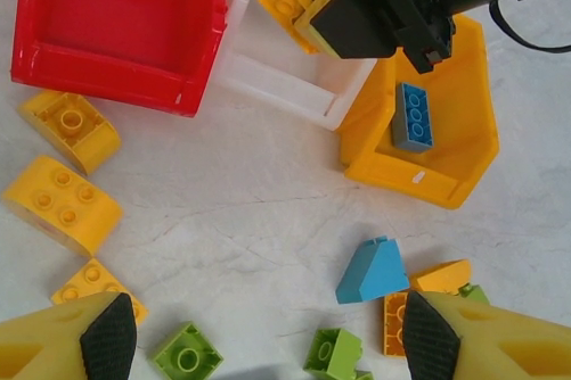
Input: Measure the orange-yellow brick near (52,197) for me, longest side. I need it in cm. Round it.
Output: Roughly 6cm.
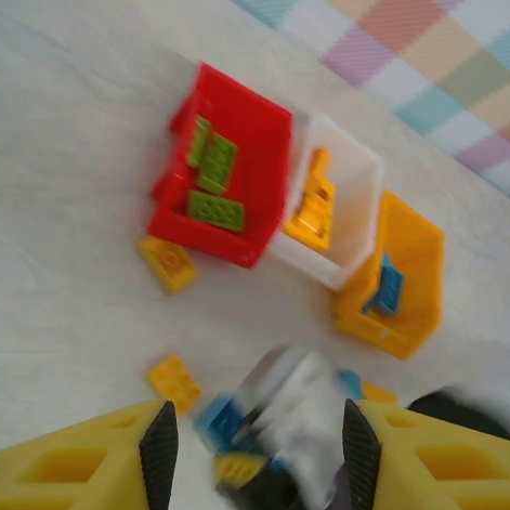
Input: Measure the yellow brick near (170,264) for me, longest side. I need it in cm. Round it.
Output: Roughly 6cm.
